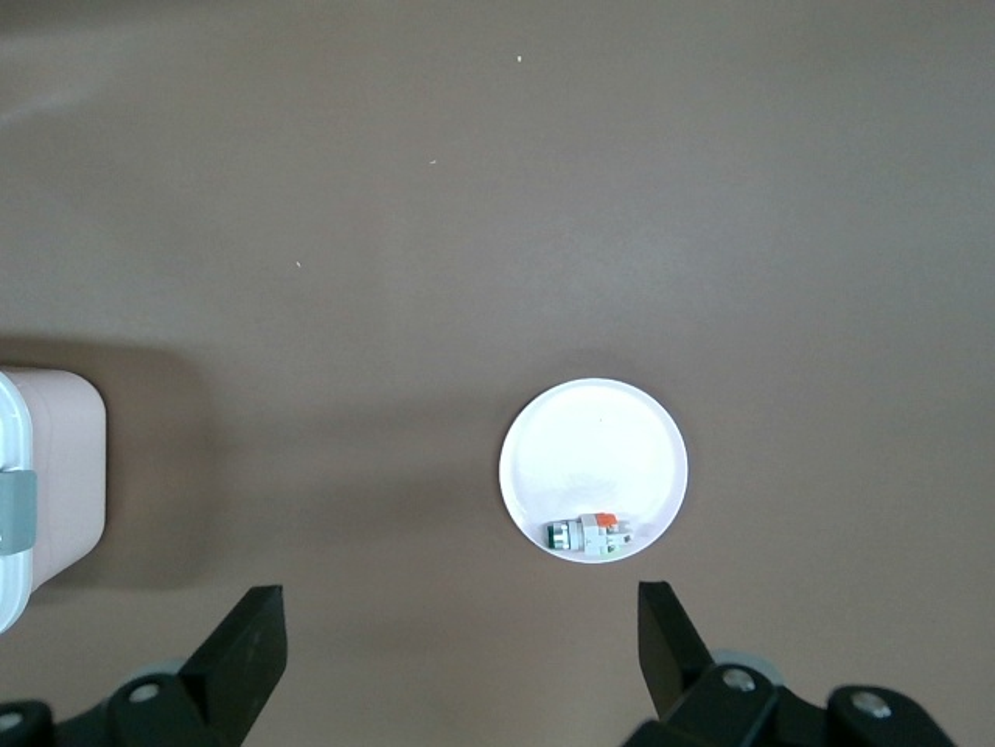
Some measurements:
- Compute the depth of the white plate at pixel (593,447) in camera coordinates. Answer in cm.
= 60.3
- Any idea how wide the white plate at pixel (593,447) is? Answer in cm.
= 18.4
